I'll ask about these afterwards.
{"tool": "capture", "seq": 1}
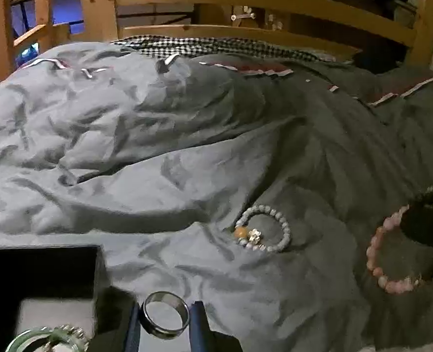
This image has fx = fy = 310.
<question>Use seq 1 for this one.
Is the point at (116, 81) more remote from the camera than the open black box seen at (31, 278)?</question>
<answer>yes</answer>
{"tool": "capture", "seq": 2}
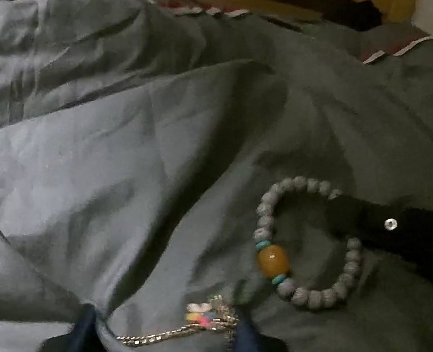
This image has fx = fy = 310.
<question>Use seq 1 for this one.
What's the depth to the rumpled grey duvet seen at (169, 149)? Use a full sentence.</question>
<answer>The distance between the lens and the rumpled grey duvet seen at (169, 149) is 38.4 centimetres.</answer>
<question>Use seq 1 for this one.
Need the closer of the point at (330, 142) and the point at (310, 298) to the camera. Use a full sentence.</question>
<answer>Between the point at (330, 142) and the point at (310, 298), the lens is nearest to the point at (310, 298).</answer>
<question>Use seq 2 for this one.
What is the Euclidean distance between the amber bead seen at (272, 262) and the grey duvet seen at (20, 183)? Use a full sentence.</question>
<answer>A straight line from the amber bead seen at (272, 262) to the grey duvet seen at (20, 183) would be 12.0 centimetres long.</answer>
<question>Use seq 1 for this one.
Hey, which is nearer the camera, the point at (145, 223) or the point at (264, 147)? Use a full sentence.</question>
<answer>Of the point at (145, 223) and the point at (264, 147), the lower depth value goes to the point at (145, 223).</answer>
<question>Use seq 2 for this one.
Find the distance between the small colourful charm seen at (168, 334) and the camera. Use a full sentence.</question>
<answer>The distance between the lens and the small colourful charm seen at (168, 334) is 10.0 centimetres.</answer>
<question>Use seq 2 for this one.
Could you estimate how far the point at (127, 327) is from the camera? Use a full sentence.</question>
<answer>From where the picture was taken, the point at (127, 327) is about 9.9 centimetres away.</answer>
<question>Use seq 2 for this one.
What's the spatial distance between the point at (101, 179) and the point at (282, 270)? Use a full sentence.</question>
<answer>In the real scene, the point at (101, 179) and the point at (282, 270) are separated by 9.1 centimetres, point to point.</answer>
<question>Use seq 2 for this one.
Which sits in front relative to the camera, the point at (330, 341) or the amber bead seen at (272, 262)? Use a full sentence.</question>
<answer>Of the point at (330, 341) and the amber bead seen at (272, 262), the shallower in depth is the point at (330, 341).</answer>
